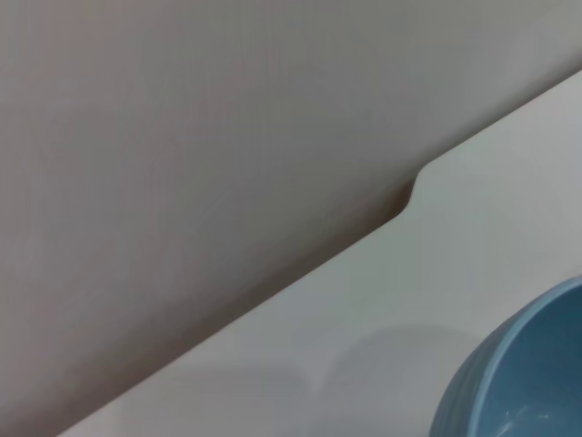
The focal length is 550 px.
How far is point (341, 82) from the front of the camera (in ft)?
1.017

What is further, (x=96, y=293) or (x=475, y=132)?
(x=475, y=132)

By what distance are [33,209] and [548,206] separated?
352 millimetres

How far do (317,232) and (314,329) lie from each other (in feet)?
0.279

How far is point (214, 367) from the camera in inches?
12.94

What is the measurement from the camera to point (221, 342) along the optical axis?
33.9 centimetres

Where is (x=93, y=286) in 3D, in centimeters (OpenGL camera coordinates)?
(-9.9, -3.4, -28.7)

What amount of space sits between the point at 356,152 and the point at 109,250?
175mm

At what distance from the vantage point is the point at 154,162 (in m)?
0.257

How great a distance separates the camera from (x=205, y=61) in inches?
9.37

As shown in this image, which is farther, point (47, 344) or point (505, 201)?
point (505, 201)

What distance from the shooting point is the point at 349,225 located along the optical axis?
0.432 metres

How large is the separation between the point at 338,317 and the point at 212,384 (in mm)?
88

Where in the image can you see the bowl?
[519,373]

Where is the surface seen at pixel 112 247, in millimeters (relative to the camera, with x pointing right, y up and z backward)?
(-86, -13, -277)

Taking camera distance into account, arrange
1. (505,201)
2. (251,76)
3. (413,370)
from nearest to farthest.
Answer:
(251,76) → (413,370) → (505,201)

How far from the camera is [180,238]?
0.308 meters

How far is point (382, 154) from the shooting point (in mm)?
395
